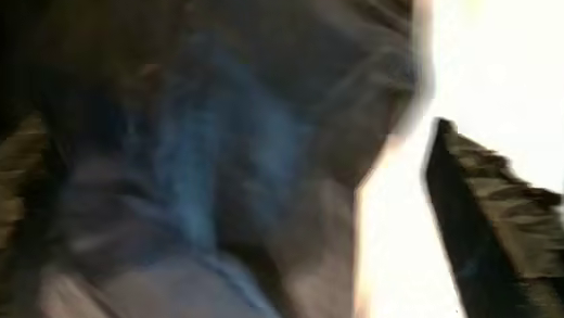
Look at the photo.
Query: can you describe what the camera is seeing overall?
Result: it's a very blurry close-up of something dark, maybe fabric, with blue, grey and brownish patches filling much of the view. the right side is a blown-out white area, and rough brownish pieces that look like gripper fingers stick in from the left and right edges.
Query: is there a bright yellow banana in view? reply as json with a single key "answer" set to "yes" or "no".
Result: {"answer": "no"}
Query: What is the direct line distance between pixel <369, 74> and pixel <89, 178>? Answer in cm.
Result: 5.7 centimeters
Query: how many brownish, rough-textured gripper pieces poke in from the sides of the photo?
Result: two, one on each side
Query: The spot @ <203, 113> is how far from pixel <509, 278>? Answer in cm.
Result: 5.8 centimeters
